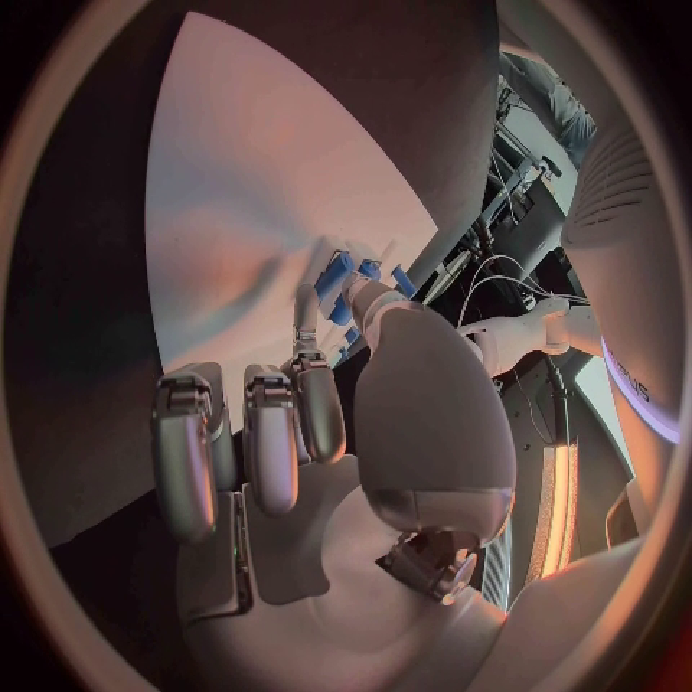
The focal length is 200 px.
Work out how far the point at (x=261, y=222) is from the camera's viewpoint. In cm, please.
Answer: 8.9 cm
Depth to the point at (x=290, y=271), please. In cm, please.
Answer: 13.5 cm
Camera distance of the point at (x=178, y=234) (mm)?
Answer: 59 mm
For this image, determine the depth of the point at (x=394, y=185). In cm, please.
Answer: 14.0 cm
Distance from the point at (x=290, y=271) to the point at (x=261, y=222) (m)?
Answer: 0.047 m
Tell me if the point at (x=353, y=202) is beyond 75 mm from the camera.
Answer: yes
